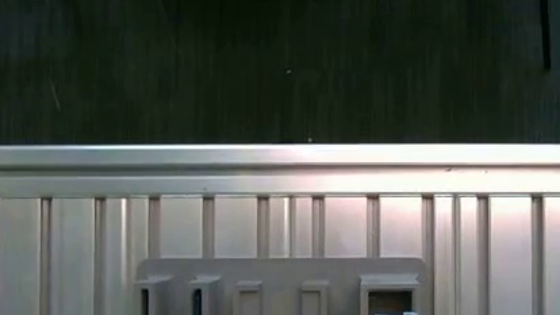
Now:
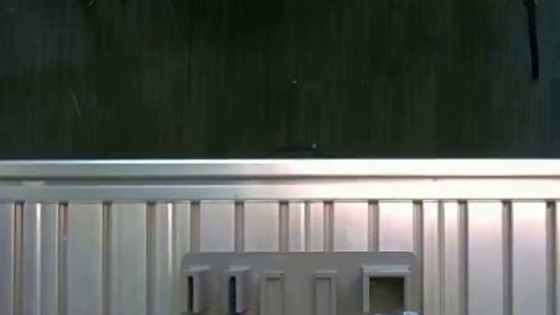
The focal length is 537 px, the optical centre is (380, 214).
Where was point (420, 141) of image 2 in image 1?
[423, 135]
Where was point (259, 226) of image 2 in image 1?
[232, 227]
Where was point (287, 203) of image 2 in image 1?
[267, 198]
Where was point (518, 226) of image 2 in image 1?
[551, 226]
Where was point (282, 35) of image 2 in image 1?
[275, 22]
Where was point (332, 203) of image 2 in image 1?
[322, 198]
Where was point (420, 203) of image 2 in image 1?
[430, 198]
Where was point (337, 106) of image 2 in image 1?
[334, 97]
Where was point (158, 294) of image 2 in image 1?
[109, 309]
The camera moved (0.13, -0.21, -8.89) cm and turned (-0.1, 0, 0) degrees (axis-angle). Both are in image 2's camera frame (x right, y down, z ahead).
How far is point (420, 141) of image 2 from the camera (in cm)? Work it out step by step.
Same point in image 1: (423, 135)
Lens distortion: small
With the camera's turn undone = (423, 135) rotated by (0.1, 0, 0) degrees = (423, 134)
Parallax in y = 134 - 141 = -7 px, too small to triangulate
Depth by eye ≈ 129.5 cm
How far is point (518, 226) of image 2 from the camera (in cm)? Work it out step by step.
Same point in image 1: (551, 226)
Lens distortion: small
With the camera's turn undone = (551, 226) rotated by (0.1, 0, 0) degrees = (551, 225)
Parallax in x = 551 - 518 = 33 px
Pixels from centre = 551 - 380 = 171 px
Depth = (focal length × move right - pixels from centre × move ahead) / parallax = (537 × 0.13 - 171 × (-8.89)) / 33 = (69.81 - (-1520.19)) / 33 = 1590 / 33 = 48.2 cm
